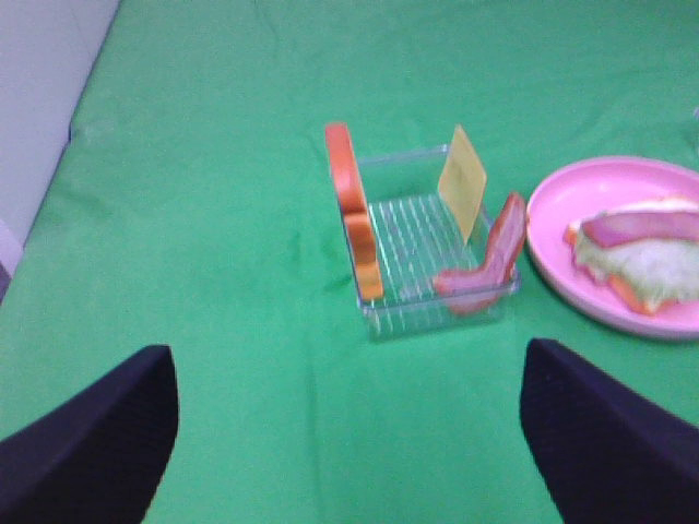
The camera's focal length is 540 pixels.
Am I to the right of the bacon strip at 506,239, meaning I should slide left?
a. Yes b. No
b. No
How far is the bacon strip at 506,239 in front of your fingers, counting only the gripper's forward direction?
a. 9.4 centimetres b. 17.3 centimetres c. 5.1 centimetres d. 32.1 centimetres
d. 32.1 centimetres
